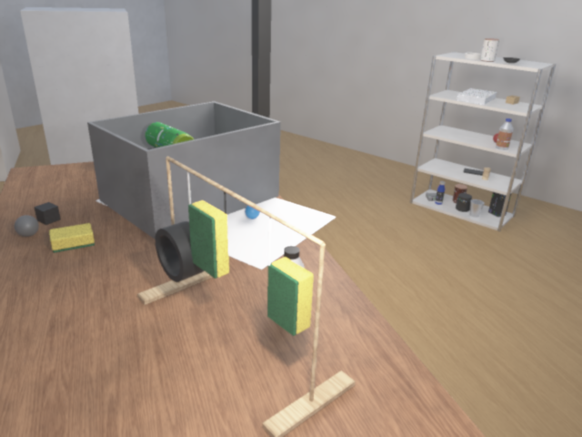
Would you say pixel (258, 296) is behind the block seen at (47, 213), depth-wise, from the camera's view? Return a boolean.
false
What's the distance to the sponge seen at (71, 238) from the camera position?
1.078 meters
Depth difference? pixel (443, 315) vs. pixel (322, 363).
1.222 meters
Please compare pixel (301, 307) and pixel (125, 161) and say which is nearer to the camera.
pixel (301, 307)
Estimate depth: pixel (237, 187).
1.267 meters
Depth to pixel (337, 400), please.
0.724 meters
